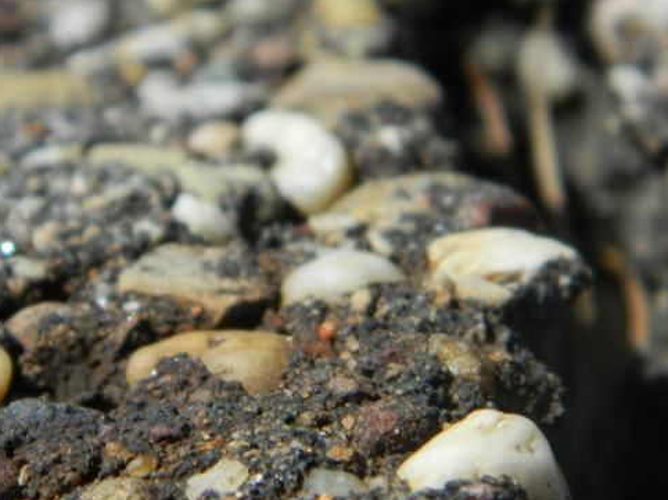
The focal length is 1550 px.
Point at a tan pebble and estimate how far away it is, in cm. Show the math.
Pixel: (222, 356)
Edge pixels: (129, 356), (286, 358)
Span in pixels = √((286 − 129)² + (358 − 356)²) = 157 px
Real span ≈ 1.4 cm
Depth = focal length × real span ÷ span in pixels = 1550 × 1.4 ÷ 157 = 13.8 cm
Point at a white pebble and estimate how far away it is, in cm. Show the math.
Pixel: (496, 460)
Edge pixels: (430, 441), (571, 495)
Span in pixels = √((571 − 430)² + (495 − 441)²) = 151 px
Real span ≈ 1.2 cm
Depth = focal length × real span ÷ span in pixels = 1550 × 1.2 ÷ 151 = 12.3 cm
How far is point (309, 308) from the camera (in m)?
0.144
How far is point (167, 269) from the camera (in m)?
0.150
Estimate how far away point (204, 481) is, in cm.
12.6
